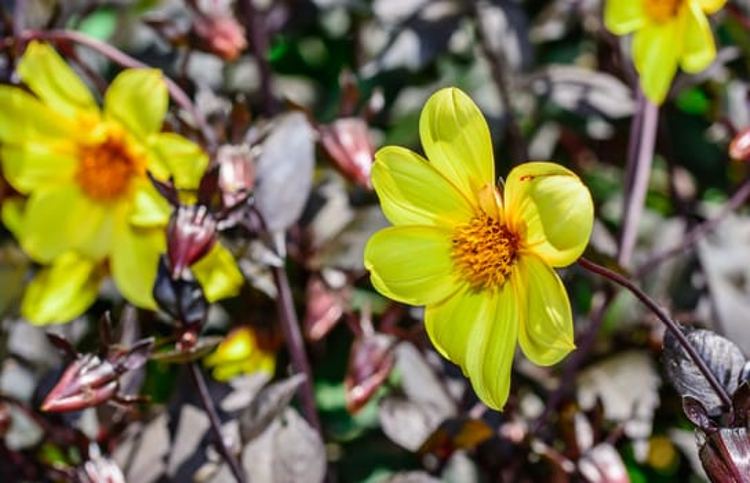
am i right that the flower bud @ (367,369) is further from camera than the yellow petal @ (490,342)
Yep

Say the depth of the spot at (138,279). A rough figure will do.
Around 58 cm

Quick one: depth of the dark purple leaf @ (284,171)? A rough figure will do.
Around 57 cm

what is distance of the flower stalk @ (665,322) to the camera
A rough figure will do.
Around 45 cm

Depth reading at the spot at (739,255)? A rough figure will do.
Around 65 cm

